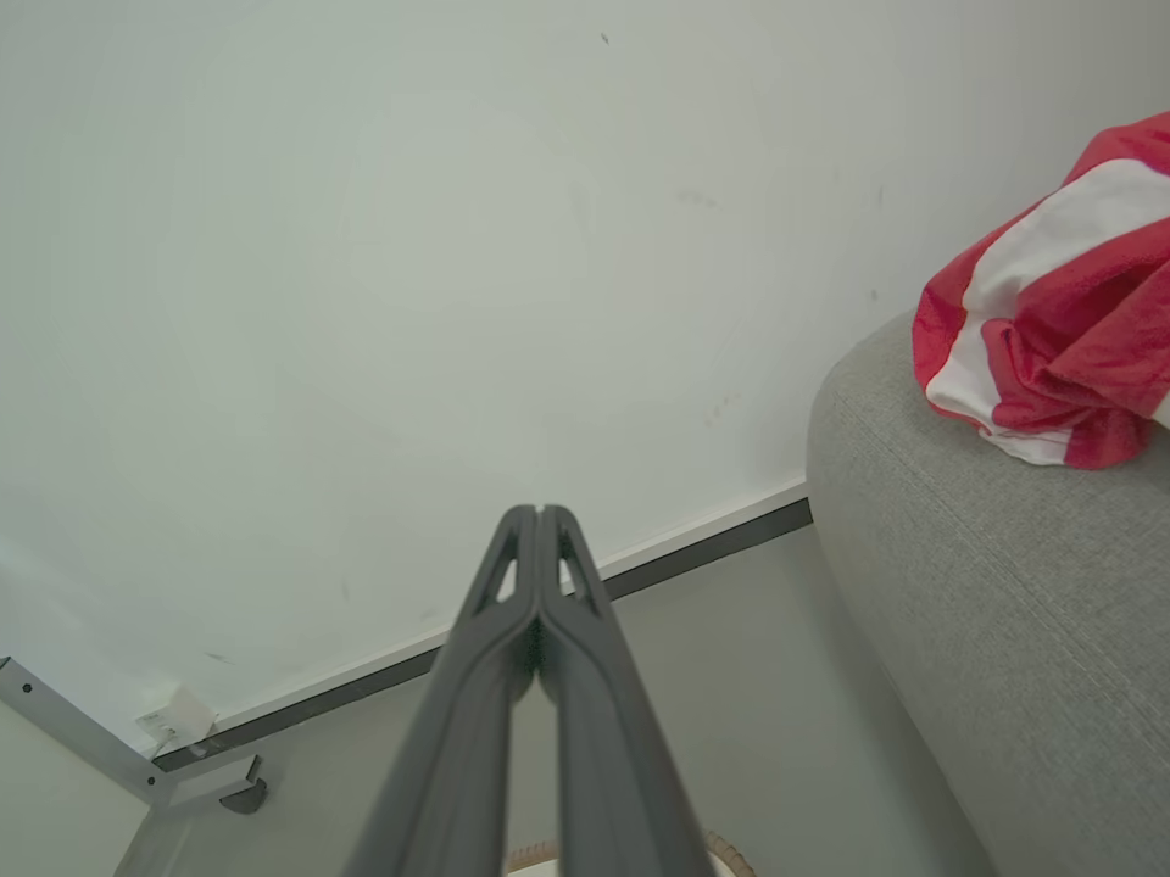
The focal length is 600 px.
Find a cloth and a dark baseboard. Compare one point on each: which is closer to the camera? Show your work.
Cloth: at (1124, 314), depth ≈ 19.5 cm
Dark baseboard: at (787, 519), depth ≈ 76.5 cm
Comparison: 19.5 < 76.5
Closer to the camera: cloth
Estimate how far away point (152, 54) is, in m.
0.518
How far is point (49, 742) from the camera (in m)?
0.780
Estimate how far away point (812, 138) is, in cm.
54.3
